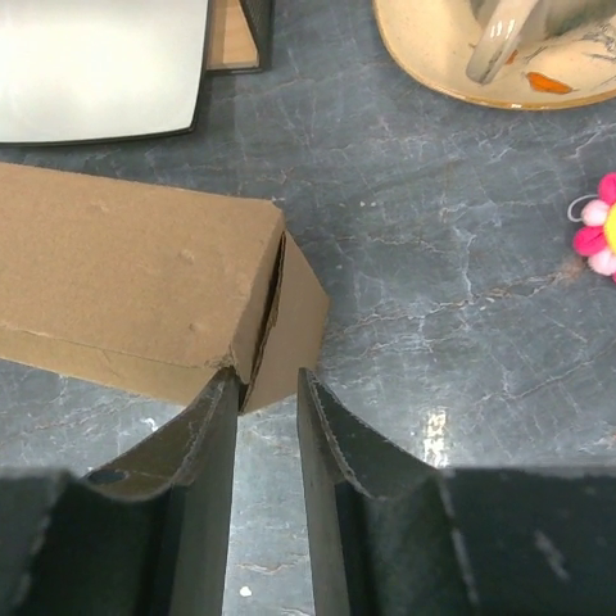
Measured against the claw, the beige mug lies right.
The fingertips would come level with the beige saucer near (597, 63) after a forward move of 22.7 centimetres.
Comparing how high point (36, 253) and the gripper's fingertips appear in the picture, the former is higher.
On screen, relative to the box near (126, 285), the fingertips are lower.
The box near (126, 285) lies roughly 5.5 centimetres from the fingertips.
